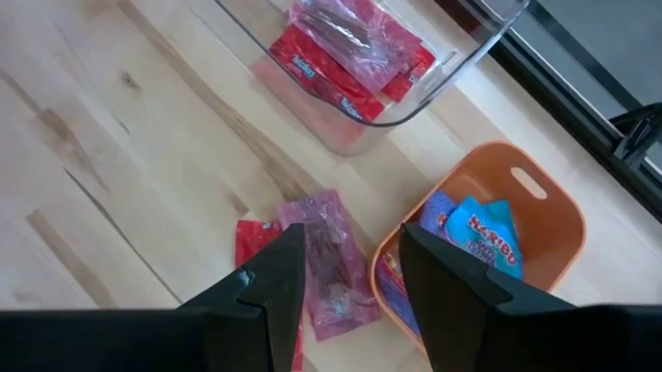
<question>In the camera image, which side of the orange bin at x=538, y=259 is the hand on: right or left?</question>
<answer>Left.</answer>
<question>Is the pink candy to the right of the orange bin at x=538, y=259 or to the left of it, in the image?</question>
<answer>Left.</answer>
